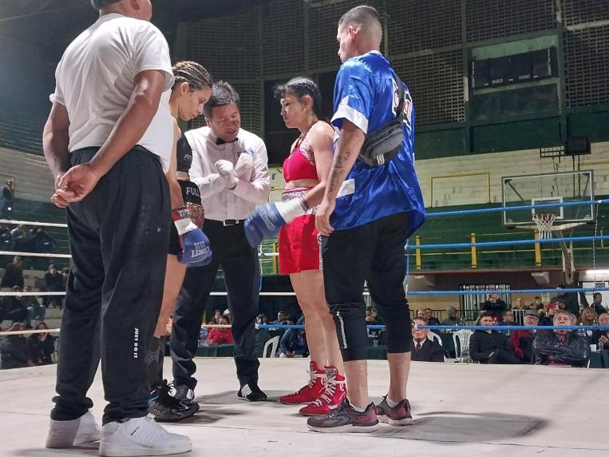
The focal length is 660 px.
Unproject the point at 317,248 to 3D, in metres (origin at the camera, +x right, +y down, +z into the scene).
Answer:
(0.06, 0.08, 2.81)

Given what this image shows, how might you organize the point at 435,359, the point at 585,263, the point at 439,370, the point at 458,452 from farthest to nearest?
1. the point at 585,263
2. the point at 435,359
3. the point at 439,370
4. the point at 458,452

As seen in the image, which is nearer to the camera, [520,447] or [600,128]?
[520,447]

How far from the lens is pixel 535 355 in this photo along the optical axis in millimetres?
5716

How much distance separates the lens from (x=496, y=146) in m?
14.6

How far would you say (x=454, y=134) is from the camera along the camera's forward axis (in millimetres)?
14949

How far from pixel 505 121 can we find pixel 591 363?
30.7ft

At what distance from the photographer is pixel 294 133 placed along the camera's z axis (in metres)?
15.7

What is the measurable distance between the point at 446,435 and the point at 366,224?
735mm

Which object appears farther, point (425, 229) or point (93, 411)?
point (425, 229)

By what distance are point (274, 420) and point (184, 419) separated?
33 cm

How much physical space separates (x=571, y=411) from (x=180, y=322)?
1.61 meters

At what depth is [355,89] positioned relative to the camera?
2177 millimetres

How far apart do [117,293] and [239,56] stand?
1530 centimetres

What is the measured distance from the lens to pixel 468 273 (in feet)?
45.3

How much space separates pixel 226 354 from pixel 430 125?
8592mm

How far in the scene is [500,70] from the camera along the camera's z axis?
14.4 m

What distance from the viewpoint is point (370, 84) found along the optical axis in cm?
223

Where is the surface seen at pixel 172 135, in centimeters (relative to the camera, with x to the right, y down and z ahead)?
(-38, -27, 192)

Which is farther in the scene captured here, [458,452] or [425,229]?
[425,229]

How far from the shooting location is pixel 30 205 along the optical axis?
1371 cm

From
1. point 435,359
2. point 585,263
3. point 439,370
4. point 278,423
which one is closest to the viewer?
point 278,423

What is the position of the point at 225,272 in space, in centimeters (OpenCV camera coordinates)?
(-36, 20, 304)
